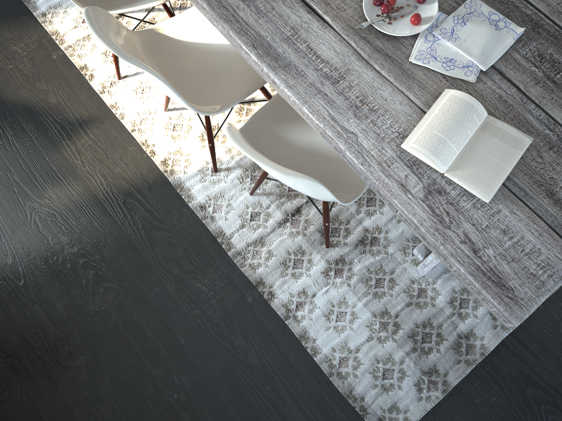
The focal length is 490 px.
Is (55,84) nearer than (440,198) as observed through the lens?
No

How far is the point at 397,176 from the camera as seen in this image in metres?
1.20

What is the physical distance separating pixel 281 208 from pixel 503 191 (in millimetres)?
998

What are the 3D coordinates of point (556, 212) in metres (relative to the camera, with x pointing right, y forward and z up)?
(0.65, 1.15, 0.00)

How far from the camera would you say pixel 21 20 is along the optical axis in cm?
240

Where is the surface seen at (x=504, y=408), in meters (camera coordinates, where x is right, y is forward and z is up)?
(0.80, 1.74, -0.71)

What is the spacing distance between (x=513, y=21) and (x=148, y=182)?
1.48 meters

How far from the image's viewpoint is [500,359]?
179cm

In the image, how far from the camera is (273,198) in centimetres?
203

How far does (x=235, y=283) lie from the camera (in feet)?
6.33

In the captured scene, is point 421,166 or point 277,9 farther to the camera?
point 277,9

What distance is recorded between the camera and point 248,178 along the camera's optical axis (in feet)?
6.77

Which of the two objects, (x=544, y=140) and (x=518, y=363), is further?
(x=518, y=363)

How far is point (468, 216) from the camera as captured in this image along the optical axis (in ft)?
3.80

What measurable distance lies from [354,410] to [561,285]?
92cm

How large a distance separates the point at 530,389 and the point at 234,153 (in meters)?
1.46

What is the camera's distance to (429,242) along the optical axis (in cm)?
117

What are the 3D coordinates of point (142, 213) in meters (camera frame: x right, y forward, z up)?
(-0.58, 2.04, -0.01)

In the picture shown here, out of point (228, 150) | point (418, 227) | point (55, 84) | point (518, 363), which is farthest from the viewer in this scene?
point (55, 84)

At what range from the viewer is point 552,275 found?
1106 mm

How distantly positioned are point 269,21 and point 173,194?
937 mm

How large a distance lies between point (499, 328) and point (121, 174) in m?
1.65

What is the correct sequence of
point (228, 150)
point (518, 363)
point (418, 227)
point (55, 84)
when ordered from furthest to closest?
point (55, 84)
point (228, 150)
point (518, 363)
point (418, 227)
